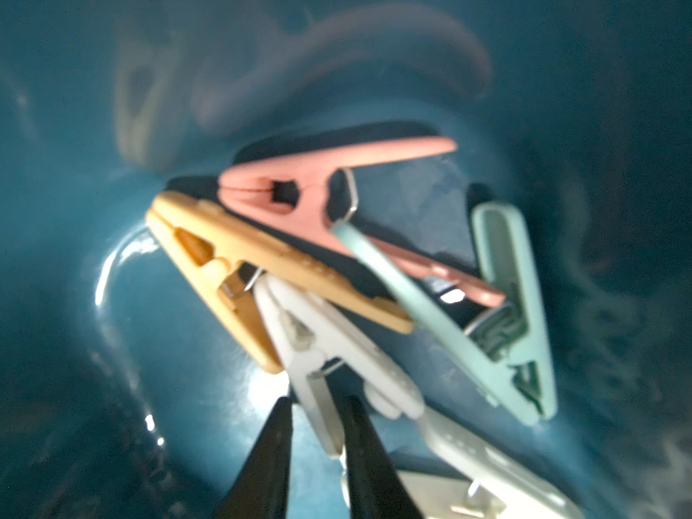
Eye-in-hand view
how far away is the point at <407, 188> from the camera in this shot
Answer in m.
0.081
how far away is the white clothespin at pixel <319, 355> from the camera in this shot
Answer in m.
0.078
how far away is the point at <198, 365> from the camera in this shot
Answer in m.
0.097
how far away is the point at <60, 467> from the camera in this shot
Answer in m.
0.082
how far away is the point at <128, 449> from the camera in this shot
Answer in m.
0.100
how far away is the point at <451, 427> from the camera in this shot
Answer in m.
0.092
